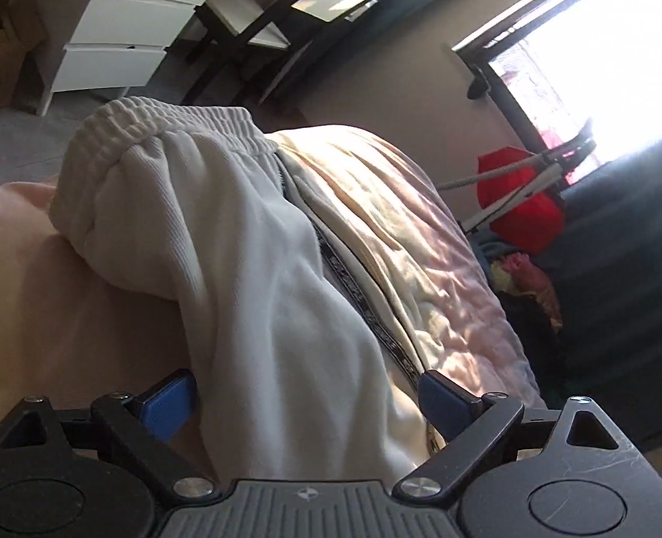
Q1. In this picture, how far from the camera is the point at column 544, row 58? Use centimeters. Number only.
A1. 144.2

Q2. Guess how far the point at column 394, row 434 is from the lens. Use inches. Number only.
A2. 12.2

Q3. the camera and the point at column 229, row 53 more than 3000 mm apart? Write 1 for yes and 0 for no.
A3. 0

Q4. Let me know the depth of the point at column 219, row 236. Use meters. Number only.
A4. 0.184

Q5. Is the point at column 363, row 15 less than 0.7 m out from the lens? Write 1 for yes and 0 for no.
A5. 0

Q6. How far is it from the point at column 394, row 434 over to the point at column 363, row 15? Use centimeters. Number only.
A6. 177.2

